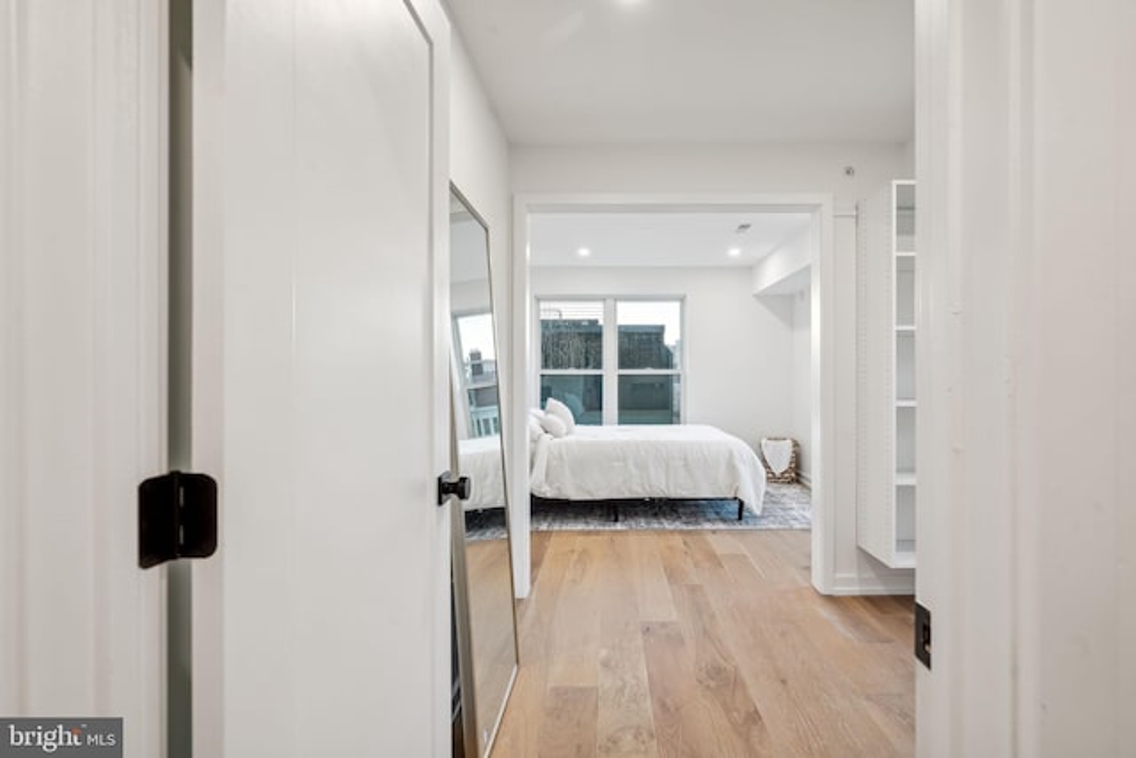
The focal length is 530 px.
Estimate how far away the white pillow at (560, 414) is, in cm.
518.0
